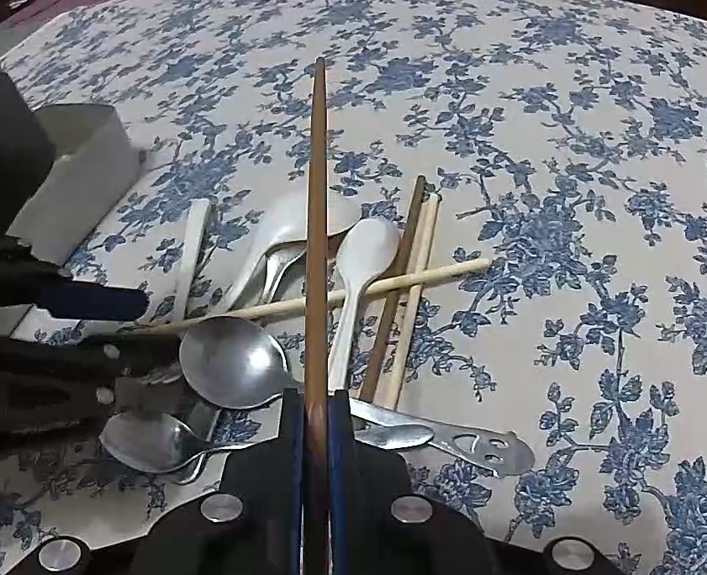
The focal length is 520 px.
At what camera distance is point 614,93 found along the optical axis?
0.370 meters

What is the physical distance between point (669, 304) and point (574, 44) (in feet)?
1.022

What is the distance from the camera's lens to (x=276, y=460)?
0.095 m

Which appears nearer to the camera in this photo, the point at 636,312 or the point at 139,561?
the point at 139,561

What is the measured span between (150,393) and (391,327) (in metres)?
0.122

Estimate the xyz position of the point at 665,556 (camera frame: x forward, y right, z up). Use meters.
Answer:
(0.164, 0.131, -0.110)

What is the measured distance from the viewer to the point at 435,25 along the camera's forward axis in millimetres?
474

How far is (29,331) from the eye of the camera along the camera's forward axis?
0.276 m

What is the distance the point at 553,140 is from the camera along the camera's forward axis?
0.336m

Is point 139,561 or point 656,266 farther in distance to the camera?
point 656,266

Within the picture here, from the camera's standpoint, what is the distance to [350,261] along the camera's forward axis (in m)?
0.274

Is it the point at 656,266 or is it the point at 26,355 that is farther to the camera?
the point at 656,266

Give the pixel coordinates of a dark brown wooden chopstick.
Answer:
(315,251)

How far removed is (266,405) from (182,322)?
64 mm

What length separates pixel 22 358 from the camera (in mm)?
153

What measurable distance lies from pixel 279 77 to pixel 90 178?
0.652 feet

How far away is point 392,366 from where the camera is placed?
239 mm

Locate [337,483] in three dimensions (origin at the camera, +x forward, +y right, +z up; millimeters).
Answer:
(90, -3, -36)
